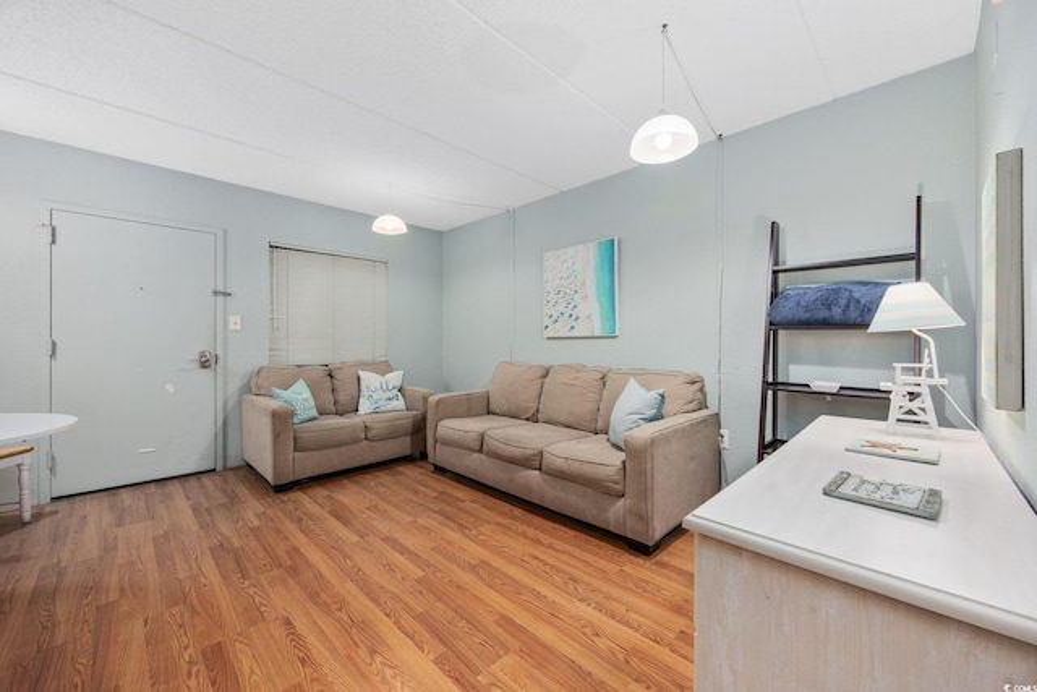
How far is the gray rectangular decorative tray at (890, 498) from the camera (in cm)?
91.9
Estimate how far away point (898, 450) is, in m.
1.292
